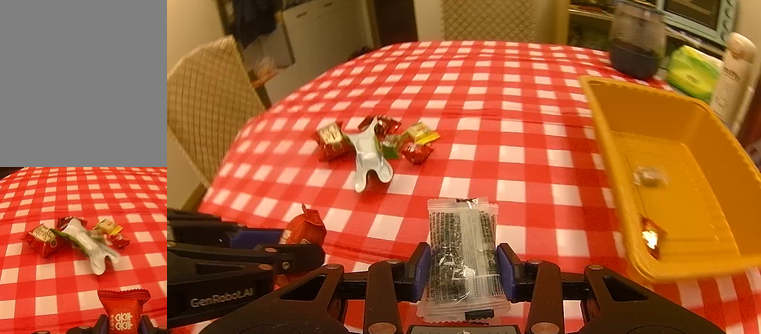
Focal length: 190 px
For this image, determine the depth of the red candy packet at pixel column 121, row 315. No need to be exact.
131 mm
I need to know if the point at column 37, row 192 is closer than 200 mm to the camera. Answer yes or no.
no
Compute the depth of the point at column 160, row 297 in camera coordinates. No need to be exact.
227 mm
